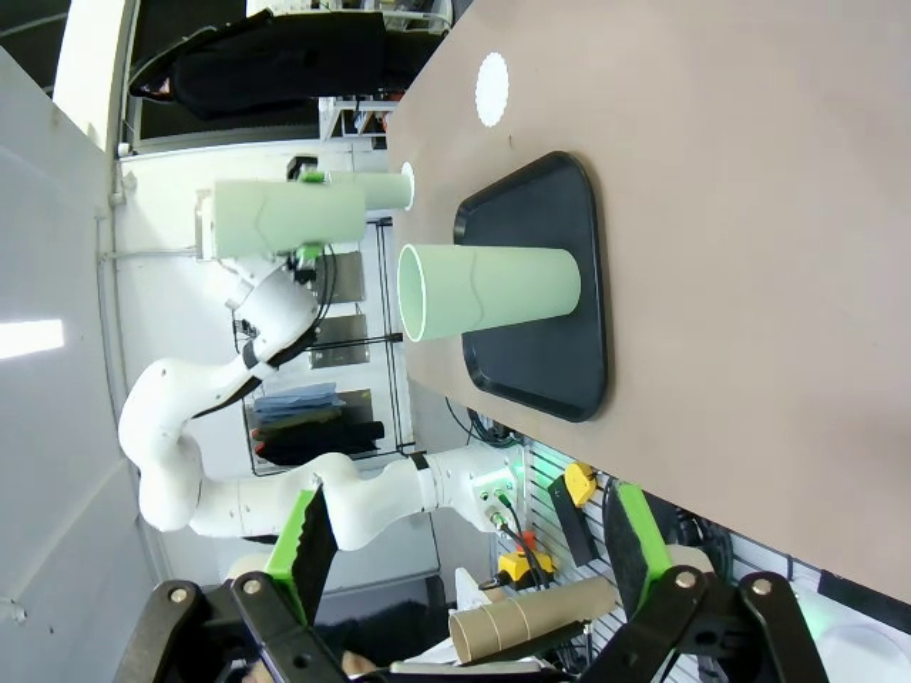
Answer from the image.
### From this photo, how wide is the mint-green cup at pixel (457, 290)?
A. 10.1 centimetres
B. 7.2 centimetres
B.

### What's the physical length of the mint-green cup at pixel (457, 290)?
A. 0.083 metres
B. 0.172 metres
B.

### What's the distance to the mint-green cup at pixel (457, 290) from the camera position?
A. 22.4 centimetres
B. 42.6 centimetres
B.

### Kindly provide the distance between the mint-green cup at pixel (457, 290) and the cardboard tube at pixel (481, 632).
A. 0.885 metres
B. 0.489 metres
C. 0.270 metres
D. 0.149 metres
B.

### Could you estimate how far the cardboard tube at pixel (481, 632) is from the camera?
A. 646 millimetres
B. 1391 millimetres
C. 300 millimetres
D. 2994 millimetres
A.

